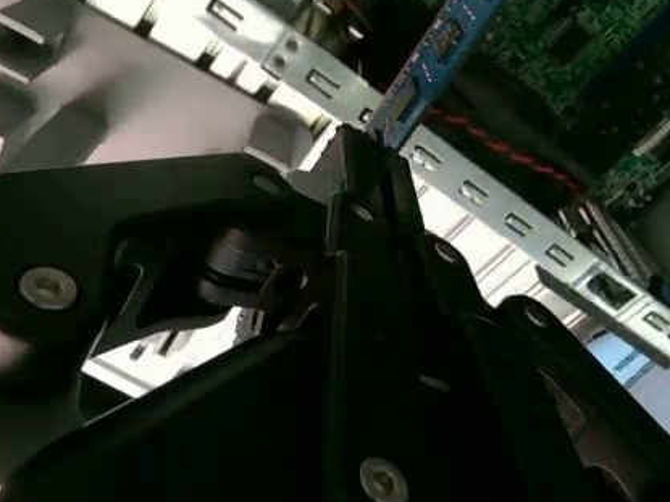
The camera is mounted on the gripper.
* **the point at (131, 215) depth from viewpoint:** 3.6 in
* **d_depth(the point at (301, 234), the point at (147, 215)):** 0.9 in
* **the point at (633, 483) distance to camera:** 4.0 in
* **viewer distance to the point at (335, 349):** 3.3 in
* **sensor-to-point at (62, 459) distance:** 2.4 in
